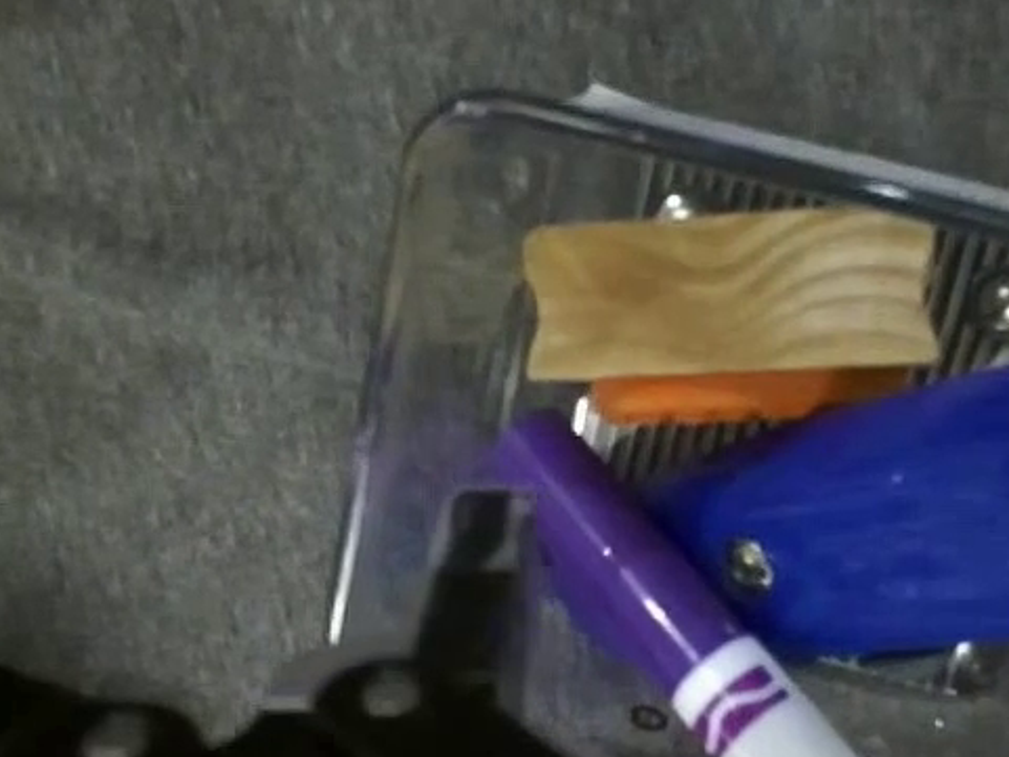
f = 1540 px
1. Does the wooden block at (731, 290) fit in 0.008 metres of space side to side? Write 1 for yes and 0 for no.
0
2. Not the pixel distance, the real one: how far is the wooden block at (731, 290) from the purple marker at (638, 598)? (Unit: meters) Just the number.
0.043
3. Give me the longest visible dimension of the wooden block at (731, 290). (Unit: meters) Just the number.
0.050
